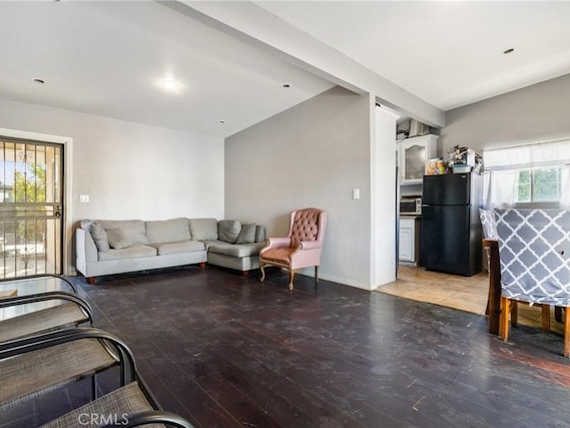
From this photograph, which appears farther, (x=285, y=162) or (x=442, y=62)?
(x=285, y=162)

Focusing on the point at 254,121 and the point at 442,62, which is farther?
the point at 254,121

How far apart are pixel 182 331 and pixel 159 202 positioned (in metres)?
3.45

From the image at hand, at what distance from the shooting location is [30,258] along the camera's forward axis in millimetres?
4238

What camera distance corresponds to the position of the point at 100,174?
4700 millimetres

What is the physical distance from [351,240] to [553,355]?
2211mm

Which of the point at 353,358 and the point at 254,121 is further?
the point at 254,121

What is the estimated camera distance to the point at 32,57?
3028mm

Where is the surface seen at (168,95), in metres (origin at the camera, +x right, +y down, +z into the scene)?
(-1.65, -1.68, 4.14)

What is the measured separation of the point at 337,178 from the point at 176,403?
3.27 m

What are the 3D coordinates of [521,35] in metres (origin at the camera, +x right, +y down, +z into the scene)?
(2.42, -1.83, 3.08)

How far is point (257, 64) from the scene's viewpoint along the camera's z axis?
343 cm

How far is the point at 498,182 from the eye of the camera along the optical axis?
4.81 metres

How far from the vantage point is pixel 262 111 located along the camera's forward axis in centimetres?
489

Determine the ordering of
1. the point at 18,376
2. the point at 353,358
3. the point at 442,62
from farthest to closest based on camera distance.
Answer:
the point at 442,62 → the point at 353,358 → the point at 18,376

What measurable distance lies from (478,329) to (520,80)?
3.68 m

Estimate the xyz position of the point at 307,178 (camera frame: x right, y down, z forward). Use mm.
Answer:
(335, -541, 4553)

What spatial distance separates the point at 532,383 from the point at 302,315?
67.1 inches

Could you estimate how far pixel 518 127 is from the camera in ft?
15.0

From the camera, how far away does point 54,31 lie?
8.74 ft

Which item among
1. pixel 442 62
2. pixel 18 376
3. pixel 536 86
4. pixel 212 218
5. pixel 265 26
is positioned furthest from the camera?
pixel 212 218

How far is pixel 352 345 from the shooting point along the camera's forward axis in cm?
227

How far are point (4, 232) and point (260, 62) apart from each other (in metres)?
4.18
